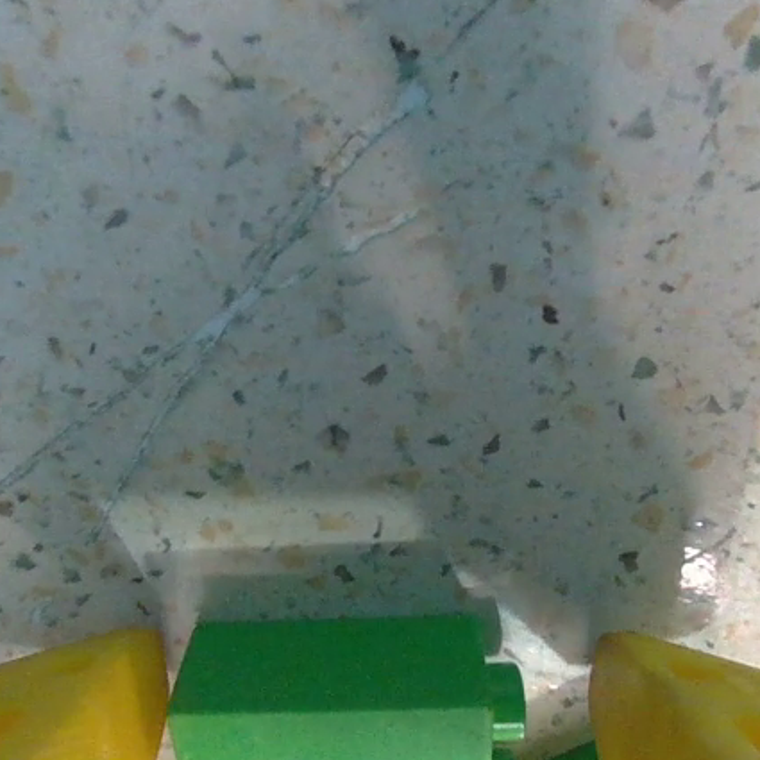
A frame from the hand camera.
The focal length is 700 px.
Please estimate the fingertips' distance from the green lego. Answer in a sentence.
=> Distance is 1.5 centimeters.
